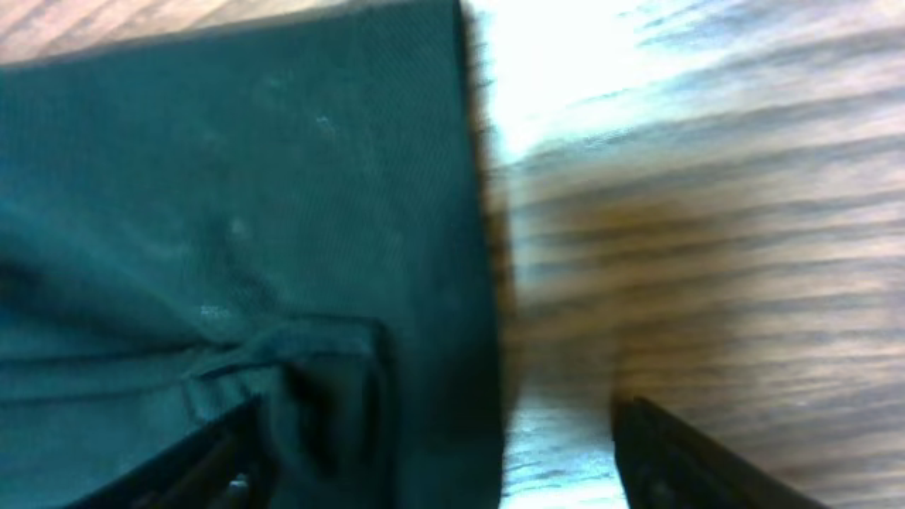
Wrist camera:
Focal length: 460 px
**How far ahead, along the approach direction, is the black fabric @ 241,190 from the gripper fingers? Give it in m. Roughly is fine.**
Approximately 0.03 m.

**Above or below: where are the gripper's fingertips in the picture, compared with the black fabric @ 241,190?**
The gripper's fingertips appear below the black fabric @ 241,190 in the picture.

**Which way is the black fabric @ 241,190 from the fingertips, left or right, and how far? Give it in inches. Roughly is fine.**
I'd say 2 in to the left.

